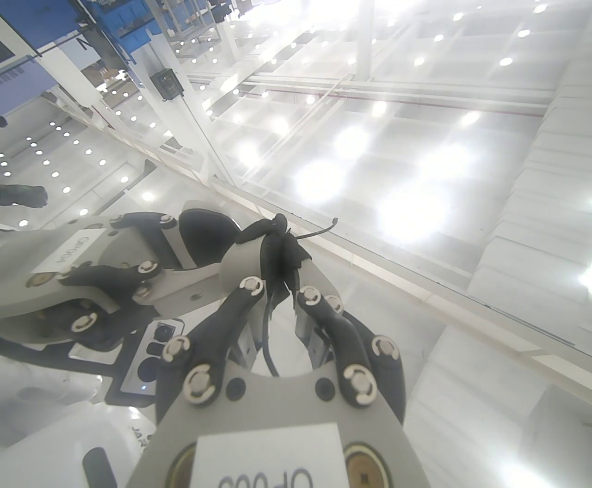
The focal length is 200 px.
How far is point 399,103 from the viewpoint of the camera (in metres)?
3.813

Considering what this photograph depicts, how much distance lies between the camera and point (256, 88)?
5.173 meters

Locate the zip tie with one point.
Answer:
[319, 230]

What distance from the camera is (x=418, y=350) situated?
2.806 metres

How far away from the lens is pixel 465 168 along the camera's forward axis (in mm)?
2922

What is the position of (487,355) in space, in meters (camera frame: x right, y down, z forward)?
(2.165, 1.210, 2.204)

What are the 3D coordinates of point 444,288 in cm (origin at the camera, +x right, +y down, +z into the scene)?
(151.8, 43.4, 195.7)

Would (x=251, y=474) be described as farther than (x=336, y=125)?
No

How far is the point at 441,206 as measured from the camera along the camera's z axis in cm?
271.5

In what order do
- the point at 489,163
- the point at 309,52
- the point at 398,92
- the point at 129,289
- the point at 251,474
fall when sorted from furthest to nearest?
the point at 309,52
the point at 398,92
the point at 489,163
the point at 129,289
the point at 251,474

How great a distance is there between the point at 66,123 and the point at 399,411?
9.407 metres

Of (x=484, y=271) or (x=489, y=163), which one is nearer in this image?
(x=484, y=271)

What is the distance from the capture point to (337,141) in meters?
3.762

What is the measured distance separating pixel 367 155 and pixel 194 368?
4.071m

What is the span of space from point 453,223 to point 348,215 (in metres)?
1.303

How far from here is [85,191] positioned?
17.659 feet

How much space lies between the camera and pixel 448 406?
7.052 ft

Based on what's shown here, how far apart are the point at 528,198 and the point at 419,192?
0.995m
